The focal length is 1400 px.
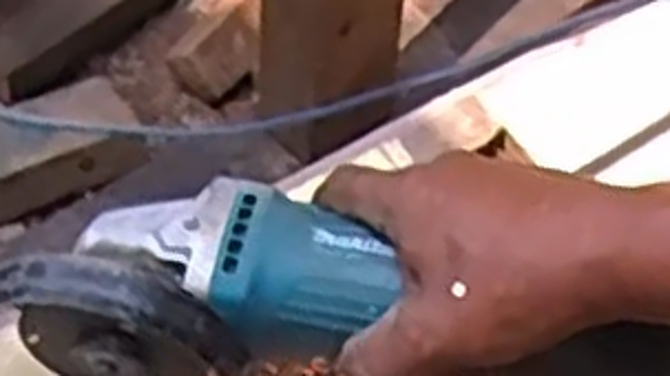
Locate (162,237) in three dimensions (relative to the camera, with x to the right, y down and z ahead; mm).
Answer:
(-68, 20, 558)

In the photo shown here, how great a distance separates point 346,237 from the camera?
55.3cm

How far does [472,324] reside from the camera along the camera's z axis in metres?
0.50

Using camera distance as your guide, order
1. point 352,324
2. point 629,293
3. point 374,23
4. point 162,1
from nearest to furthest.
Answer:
point 629,293 → point 352,324 → point 374,23 → point 162,1

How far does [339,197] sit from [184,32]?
41.8cm

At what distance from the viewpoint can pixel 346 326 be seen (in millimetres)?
547

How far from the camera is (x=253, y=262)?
54.8 centimetres

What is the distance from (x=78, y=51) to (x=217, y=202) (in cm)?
37.6

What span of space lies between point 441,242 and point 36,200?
1.244 feet

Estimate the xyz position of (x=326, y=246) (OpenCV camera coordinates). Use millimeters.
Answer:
(-3, 23, 550)

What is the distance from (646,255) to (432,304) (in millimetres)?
83

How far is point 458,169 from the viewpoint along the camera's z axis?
534mm

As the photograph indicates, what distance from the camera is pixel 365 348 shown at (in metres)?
0.53

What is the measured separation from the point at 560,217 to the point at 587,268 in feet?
0.08

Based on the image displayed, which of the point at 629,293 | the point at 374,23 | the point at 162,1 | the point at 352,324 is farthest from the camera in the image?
the point at 162,1

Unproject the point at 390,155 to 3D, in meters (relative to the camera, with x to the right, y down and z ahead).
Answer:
(0.027, -0.016, 0.690)

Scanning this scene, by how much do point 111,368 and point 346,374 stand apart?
0.303ft

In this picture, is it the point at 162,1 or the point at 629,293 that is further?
the point at 162,1

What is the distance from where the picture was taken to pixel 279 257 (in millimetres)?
549

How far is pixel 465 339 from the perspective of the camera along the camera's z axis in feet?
1.66

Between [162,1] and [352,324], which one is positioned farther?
[162,1]

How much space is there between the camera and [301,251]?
1.803ft

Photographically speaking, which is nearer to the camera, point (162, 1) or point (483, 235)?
point (483, 235)
